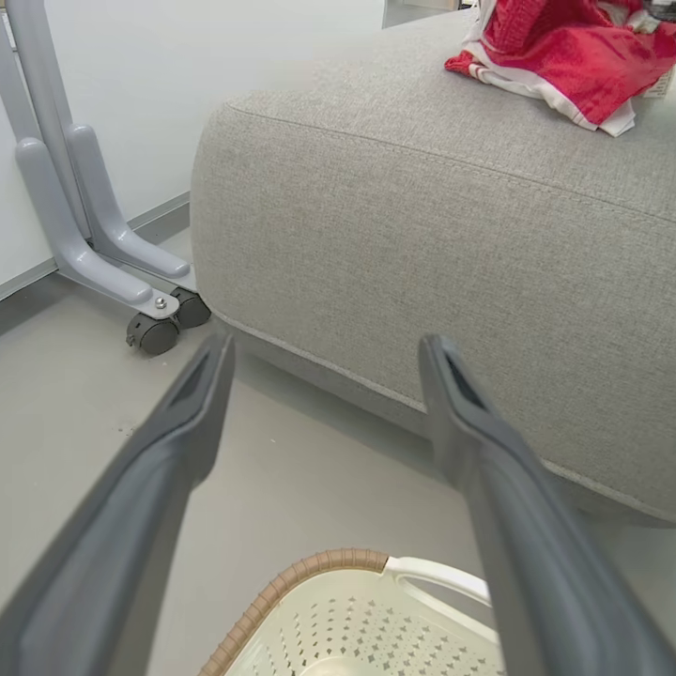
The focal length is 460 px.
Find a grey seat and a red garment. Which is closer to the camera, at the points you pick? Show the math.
Grey seat: pixel (652, 273), depth ≈ 28.2 cm
Red garment: pixel (557, 38), depth ≈ 31.8 cm
Depths: 28.2 < 31.8
Closer: grey seat
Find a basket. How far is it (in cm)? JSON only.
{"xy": [339, 621], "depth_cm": 31.4}
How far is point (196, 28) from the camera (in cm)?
69.0
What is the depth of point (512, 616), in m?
0.065
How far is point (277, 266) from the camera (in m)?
0.413
